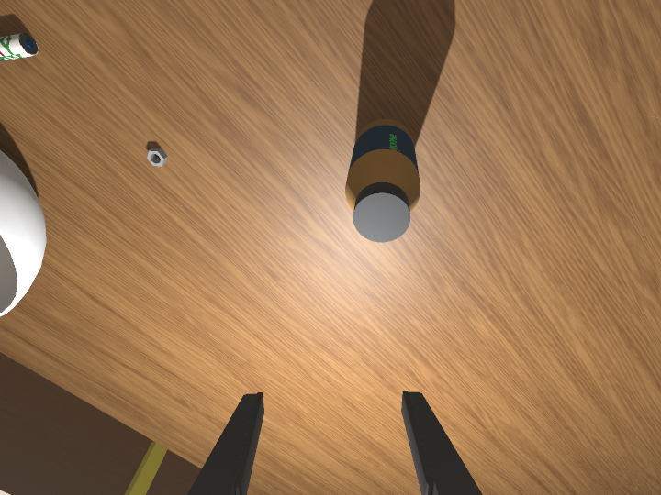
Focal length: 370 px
[request] What's the range from the camera to the nut at pixel (154, 159)? Round it.
[reply] I'd estimate 0.31 metres.
[request] What's the range from the camera to the bottle at pixel (383, 181)? Round it.
[reply] I'd estimate 0.20 metres.
[request] What's the range from the camera to the battery at pixel (17, 47)? Round it.
[reply] I'd estimate 0.26 metres.
[request] What's the range from the camera to the spot at pixel (642, 308)? Round it.
[reply] I'd estimate 0.33 metres.
[request] What's the range from the camera to the spot at pixel (174, 390)? Round it.
[reply] I'd estimate 0.51 metres.
[request] What's the range from the camera to the spot at pixel (413, 361)? Round it.
[reply] I'd estimate 0.41 metres.
